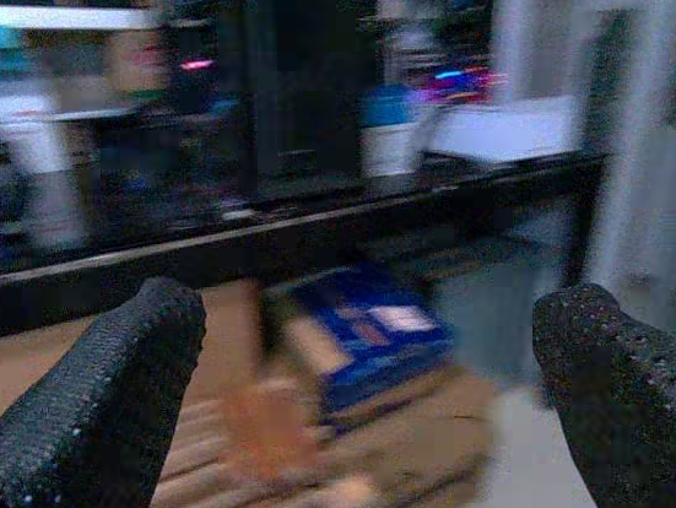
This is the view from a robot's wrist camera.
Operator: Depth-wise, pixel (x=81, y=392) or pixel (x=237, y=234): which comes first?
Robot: Pixel (x=81, y=392).
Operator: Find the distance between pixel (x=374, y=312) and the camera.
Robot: 917 mm.
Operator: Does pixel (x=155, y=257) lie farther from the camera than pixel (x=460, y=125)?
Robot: No.
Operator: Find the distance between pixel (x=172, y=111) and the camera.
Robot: 907 mm.
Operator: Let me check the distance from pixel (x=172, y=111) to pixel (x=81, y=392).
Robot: 929 mm.
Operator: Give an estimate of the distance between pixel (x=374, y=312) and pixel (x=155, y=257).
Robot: 418 mm.
